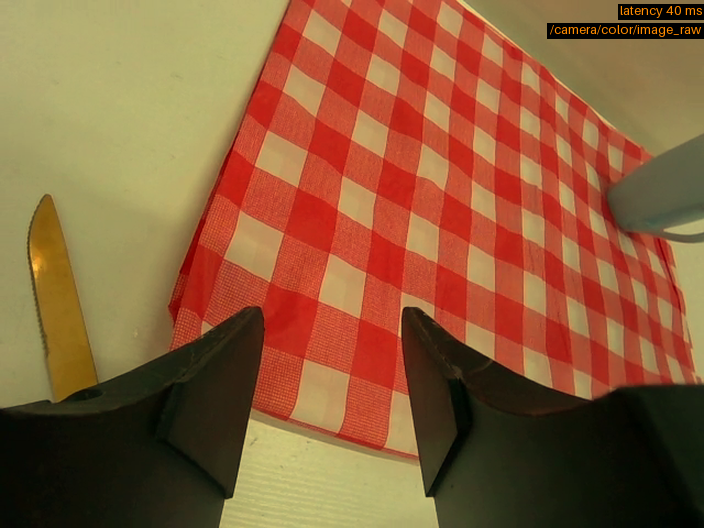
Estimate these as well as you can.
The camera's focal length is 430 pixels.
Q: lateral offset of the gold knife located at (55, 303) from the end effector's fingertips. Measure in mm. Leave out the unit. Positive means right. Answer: -122
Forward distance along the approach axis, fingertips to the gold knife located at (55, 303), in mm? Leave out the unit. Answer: 22
